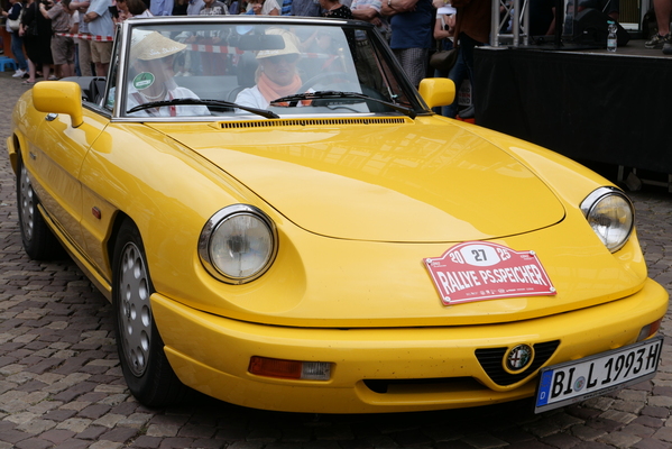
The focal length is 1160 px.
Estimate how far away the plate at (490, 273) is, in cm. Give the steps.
Opposite edges: (431, 276), (542, 265)
Physical span ≈ 31.3 cm
Span in pixels = √((542 − 431)² + (276 − 265)²) = 112 px
Depth = focal length × physical span / span in pixels = 1160 × 31.3 / 112 = 324.2 cm
